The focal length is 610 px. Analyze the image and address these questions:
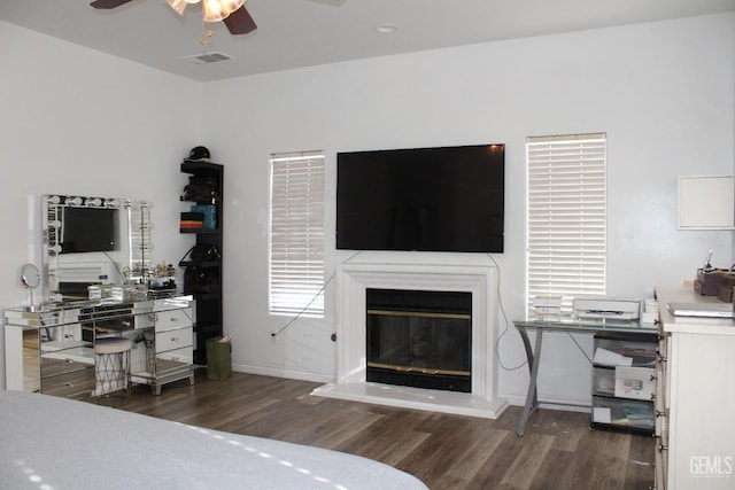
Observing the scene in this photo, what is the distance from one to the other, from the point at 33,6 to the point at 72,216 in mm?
1527

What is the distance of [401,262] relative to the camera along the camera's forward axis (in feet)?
16.6

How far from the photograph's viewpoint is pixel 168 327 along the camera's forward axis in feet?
17.1

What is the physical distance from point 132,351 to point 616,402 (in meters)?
3.75

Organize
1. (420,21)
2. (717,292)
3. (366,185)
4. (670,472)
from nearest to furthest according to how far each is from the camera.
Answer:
(670,472)
(717,292)
(420,21)
(366,185)

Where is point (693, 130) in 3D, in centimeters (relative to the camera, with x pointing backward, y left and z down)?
(-413, -221, -78)

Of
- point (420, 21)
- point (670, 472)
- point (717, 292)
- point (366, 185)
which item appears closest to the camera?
point (670, 472)

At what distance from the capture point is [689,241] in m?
4.15

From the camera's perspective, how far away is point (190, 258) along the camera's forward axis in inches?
230

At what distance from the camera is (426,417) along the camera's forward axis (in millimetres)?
4398

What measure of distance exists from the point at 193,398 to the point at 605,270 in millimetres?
3320

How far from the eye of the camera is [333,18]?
13.8 feet

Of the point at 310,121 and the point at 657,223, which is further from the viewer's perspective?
the point at 310,121

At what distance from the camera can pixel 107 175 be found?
16.6 ft

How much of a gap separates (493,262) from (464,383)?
99cm

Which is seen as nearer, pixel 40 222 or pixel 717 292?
pixel 717 292

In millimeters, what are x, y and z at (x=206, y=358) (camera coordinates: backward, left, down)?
(-5801, 1535, 1082)

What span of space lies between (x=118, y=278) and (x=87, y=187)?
2.59ft

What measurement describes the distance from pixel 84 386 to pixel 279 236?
2053 mm

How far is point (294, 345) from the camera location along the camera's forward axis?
5566mm

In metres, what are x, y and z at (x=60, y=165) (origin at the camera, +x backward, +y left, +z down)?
(-4.68, 2.36, -0.61)

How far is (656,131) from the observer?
4230 millimetres

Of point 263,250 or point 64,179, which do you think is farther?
point 263,250
